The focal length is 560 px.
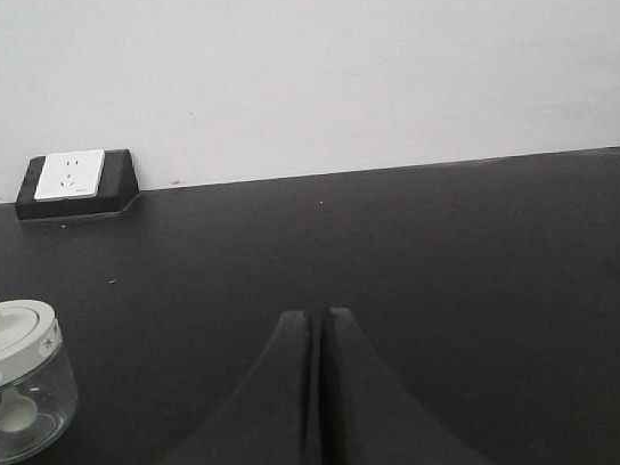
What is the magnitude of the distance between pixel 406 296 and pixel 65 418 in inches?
11.25

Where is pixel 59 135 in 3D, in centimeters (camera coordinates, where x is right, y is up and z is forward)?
(-37.3, 14.6, 84.4)

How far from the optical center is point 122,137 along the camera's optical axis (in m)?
0.847

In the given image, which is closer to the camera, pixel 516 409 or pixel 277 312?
pixel 516 409

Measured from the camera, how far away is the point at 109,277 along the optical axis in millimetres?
606

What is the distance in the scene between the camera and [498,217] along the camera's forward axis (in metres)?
0.654

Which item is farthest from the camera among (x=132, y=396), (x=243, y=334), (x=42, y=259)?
(x=42, y=259)

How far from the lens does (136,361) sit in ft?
1.501

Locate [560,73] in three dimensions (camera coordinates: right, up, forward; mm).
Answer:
(366, 234, 822)

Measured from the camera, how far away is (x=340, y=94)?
82.6 centimetres

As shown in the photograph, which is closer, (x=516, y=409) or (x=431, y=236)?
(x=516, y=409)

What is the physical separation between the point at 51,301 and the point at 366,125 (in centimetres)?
49.7

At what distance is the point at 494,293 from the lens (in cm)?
50.1

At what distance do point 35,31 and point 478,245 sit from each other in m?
0.657

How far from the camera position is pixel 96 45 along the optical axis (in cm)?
79.1

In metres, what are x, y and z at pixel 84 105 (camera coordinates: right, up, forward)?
(-0.330, 0.187, 0.827)

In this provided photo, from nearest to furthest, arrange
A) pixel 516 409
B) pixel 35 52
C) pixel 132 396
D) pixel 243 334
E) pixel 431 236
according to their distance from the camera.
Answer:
pixel 516 409 → pixel 132 396 → pixel 243 334 → pixel 431 236 → pixel 35 52

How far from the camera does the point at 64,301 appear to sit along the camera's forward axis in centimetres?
56.4

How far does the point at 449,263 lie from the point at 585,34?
0.470 metres

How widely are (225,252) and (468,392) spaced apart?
331 mm

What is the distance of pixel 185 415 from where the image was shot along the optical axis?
393 mm

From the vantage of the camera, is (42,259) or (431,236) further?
(42,259)

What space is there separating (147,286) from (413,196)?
1.171 feet
